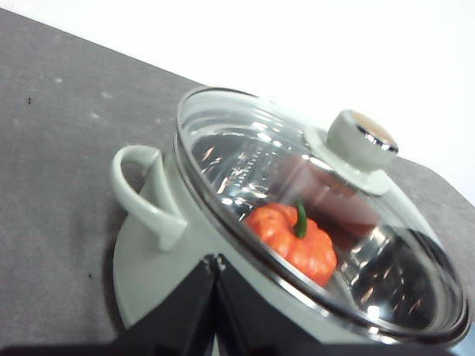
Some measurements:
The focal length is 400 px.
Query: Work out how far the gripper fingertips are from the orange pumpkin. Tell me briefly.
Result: The Euclidean distance from the gripper fingertips to the orange pumpkin is 17.9 cm.
